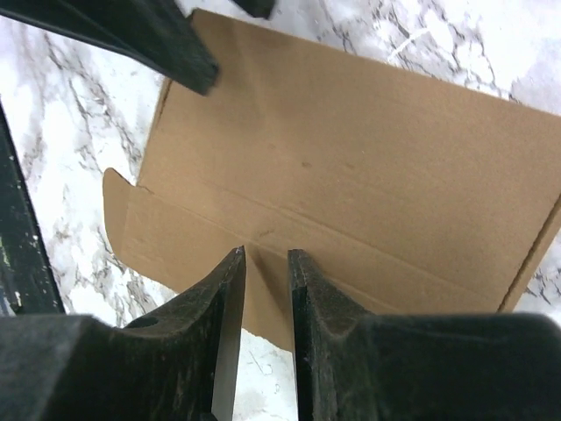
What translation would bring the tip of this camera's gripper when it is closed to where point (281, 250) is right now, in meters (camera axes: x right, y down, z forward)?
(0.007, -0.001, 0.009)

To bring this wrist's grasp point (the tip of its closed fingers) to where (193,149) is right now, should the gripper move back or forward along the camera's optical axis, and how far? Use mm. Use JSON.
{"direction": "forward", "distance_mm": 19}

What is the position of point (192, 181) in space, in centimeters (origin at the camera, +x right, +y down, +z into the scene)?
(-4.4, -1.5, 17.0)

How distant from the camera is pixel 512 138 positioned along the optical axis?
12.6cm

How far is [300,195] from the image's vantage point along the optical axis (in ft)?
0.503

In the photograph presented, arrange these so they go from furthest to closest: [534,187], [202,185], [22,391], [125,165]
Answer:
[125,165]
[202,185]
[534,187]
[22,391]

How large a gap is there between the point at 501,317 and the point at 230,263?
97 millimetres

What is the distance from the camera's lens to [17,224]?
28.8 centimetres

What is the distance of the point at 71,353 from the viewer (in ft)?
0.106

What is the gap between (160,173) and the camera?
176mm

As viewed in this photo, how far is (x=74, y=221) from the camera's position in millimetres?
267

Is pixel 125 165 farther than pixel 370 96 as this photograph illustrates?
Yes

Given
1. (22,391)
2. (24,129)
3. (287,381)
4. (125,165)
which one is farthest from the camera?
(24,129)

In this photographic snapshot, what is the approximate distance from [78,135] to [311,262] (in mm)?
226

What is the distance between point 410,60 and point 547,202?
0.099 m

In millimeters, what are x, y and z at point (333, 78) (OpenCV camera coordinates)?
(22, -56, 144)

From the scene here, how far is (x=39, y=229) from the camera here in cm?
28.1

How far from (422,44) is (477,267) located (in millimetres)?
118

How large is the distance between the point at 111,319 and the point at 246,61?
22.0 cm

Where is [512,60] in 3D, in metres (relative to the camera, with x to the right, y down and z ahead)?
(0.113, -0.074, 0.167)

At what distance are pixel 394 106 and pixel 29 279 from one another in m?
0.318

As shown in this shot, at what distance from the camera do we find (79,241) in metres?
0.268

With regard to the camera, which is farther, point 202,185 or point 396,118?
point 202,185

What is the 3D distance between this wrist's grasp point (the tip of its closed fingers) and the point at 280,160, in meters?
0.042

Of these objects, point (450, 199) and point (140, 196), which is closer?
point (450, 199)

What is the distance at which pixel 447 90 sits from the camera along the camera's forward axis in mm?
132

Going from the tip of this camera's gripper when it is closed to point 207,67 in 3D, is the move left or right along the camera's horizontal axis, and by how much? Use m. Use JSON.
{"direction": "left", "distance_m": 0.017}
